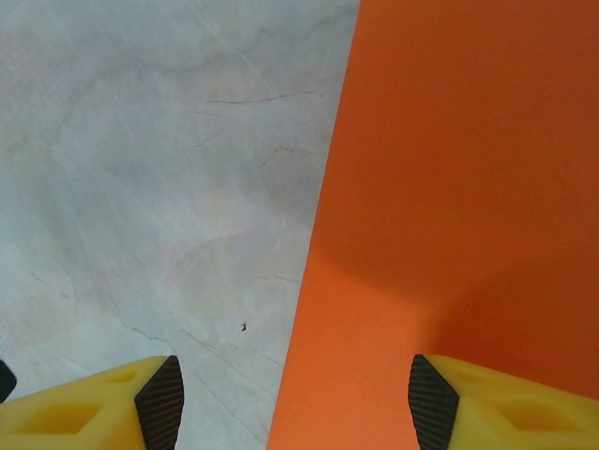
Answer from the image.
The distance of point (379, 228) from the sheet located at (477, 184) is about 0.03 m.
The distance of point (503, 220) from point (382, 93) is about 0.04 m.
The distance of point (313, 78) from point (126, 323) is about 0.16 m.
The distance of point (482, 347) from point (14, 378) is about 0.19 m.
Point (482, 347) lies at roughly 0.10 m from the camera.
